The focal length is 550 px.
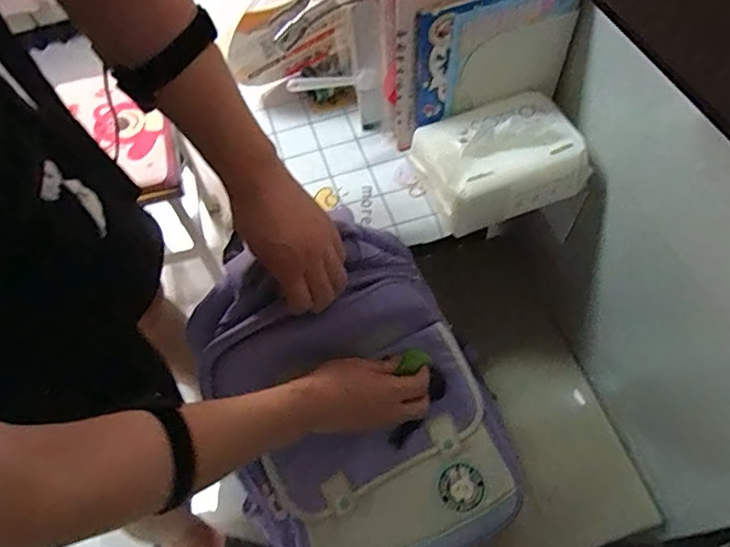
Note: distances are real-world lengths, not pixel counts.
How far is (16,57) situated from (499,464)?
0.66 m

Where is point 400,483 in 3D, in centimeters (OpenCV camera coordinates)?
(4.3, 25.4, 66.9)

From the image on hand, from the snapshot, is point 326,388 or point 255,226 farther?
point 326,388

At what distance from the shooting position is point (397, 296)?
0.63m

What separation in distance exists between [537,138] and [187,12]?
14.38 inches

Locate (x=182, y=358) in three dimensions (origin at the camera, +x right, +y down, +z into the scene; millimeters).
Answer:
(-265, 123, 804)

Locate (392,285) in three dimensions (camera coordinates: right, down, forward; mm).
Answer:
(31, 13, 624)

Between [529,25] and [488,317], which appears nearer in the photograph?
[529,25]

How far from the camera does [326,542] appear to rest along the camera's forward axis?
2.143 ft

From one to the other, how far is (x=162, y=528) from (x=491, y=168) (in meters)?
0.97

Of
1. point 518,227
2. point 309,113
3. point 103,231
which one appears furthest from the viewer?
point 518,227

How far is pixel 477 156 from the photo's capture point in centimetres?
58.5

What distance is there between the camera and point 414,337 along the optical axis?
65.2cm

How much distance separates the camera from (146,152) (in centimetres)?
110.4

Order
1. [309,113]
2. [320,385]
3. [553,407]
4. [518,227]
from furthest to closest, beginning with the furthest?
[518,227], [553,407], [309,113], [320,385]

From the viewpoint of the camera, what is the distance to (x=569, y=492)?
75.0cm

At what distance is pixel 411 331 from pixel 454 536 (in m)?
0.25

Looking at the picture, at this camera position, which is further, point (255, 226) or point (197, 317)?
point (197, 317)

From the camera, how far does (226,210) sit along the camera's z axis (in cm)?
164.2

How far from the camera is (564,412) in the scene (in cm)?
81.2

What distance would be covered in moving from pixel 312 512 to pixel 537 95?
544 mm

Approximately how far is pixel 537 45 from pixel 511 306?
0.56 m

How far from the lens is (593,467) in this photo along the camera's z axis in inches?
29.93
